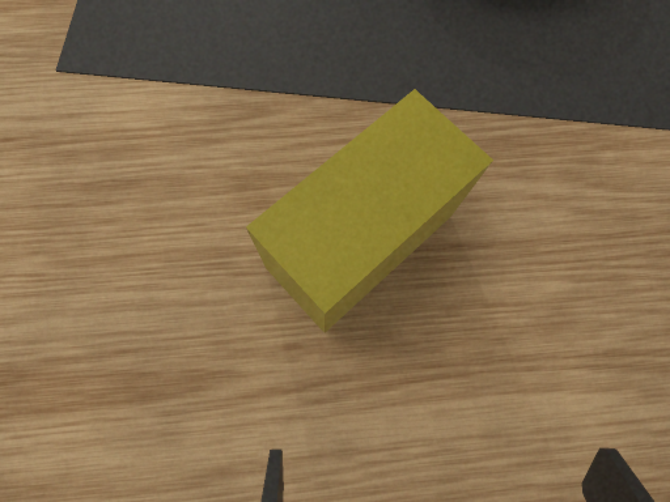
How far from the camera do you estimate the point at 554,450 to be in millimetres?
251

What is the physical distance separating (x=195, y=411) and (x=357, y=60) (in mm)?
246

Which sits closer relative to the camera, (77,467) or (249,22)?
(77,467)

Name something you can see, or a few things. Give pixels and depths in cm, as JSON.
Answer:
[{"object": "block", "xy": [367, 208], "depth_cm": 20.7}]

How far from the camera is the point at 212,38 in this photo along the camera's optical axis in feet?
1.046

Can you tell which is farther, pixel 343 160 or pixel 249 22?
pixel 249 22

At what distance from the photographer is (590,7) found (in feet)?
1.097

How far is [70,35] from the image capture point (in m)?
0.317

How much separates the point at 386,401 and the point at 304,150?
162 millimetres

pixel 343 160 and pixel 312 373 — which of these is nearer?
pixel 343 160

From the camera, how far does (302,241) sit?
0.202 meters

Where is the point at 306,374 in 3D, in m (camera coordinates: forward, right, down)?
(0.259, -0.016, 0.069)

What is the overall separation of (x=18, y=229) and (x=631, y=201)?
0.381 metres

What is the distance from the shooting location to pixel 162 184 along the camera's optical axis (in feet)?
0.948

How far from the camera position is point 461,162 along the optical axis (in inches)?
8.44

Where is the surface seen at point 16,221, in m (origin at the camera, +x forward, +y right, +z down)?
(0.280, -0.194, -0.018)

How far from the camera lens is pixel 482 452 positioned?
0.818ft

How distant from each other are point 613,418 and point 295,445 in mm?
177
